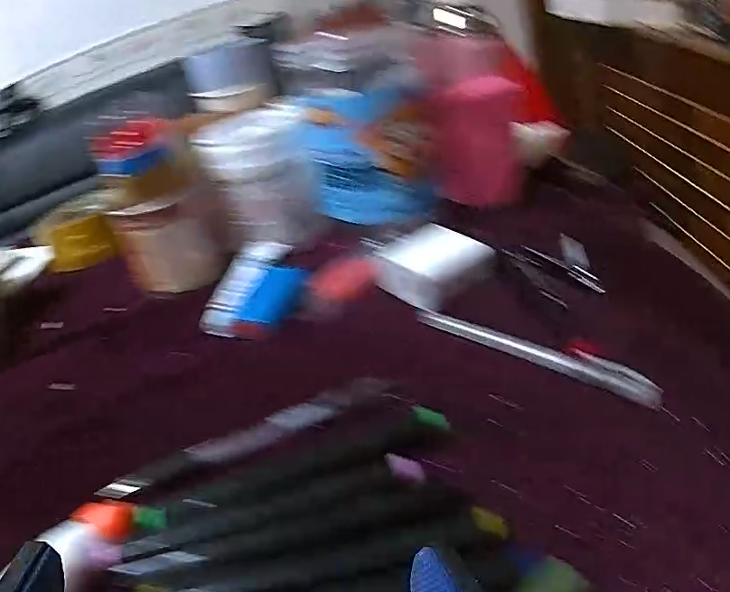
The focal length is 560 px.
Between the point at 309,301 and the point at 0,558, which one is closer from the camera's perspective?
the point at 0,558

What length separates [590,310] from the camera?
0.32 metres

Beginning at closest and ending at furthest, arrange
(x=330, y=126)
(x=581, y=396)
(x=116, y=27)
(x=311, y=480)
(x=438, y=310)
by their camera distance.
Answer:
(x=311, y=480) → (x=581, y=396) → (x=438, y=310) → (x=330, y=126) → (x=116, y=27)

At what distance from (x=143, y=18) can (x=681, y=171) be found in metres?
1.44

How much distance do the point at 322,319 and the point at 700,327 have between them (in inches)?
9.34

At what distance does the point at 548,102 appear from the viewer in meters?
1.07

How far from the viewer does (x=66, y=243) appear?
0.51 meters

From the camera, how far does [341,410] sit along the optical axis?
277 millimetres

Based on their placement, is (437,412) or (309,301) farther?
(309,301)

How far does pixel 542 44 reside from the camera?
1438mm

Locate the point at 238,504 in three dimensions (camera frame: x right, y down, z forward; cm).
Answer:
(-5.3, 8.9, 22.1)

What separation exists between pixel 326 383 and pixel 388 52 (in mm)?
235

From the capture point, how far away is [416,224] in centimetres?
40.5

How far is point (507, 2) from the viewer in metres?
1.63

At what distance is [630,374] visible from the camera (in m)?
0.27

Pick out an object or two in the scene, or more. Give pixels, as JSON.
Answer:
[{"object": "maroon table", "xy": [725, 519]}]

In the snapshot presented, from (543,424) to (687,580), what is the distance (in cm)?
10.5

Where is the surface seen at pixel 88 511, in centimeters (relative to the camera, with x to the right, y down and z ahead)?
(-12.6, 9.8, 21.9)
